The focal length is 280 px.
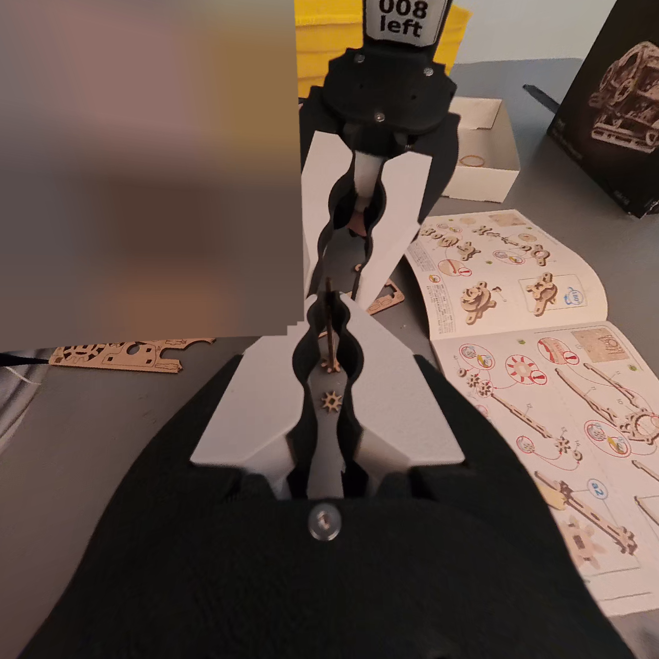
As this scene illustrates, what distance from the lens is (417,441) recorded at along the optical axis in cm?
6.8

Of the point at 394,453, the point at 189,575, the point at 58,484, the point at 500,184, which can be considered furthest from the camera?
the point at 500,184

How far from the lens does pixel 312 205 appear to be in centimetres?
14.7

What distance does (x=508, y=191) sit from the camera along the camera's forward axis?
0.315 metres

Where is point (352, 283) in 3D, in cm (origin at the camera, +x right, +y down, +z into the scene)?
(2.0, -4.1, 24.4)

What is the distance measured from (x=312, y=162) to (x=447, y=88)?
8.9 cm

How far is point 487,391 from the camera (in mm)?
187

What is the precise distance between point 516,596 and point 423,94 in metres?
0.208

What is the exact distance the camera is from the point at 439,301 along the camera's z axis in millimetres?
214

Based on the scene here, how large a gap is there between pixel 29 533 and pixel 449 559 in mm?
223

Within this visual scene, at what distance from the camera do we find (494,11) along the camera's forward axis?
199.9cm

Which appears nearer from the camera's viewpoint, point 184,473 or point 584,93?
point 184,473

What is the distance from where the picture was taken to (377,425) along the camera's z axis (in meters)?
0.072

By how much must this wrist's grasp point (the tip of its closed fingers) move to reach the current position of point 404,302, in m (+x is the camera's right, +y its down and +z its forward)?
(0.064, -0.009, 0.078)

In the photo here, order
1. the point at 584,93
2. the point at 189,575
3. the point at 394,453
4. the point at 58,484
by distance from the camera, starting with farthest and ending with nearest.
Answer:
the point at 584,93 → the point at 58,484 → the point at 394,453 → the point at 189,575

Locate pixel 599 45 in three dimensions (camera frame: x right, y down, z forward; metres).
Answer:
(0.299, -0.315, 0.306)

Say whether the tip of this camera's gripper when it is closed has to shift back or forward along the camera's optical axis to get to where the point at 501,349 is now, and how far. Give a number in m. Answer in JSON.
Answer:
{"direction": "forward", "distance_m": 0.050}

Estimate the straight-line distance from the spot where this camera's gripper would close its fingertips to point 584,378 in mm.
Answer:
187

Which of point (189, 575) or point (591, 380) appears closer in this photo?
point (189, 575)

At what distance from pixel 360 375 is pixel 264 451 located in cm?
3.6

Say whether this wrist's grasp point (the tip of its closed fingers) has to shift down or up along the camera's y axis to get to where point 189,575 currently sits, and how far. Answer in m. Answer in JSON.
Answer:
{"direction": "down", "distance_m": 0.052}

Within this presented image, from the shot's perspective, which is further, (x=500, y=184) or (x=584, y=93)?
(x=584, y=93)

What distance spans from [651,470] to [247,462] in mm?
232

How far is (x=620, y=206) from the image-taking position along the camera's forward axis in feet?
0.963

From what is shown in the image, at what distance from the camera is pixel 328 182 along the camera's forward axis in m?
0.150

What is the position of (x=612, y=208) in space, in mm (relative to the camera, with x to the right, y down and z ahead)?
(299, -128, 293)

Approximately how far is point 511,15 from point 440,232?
3.055m
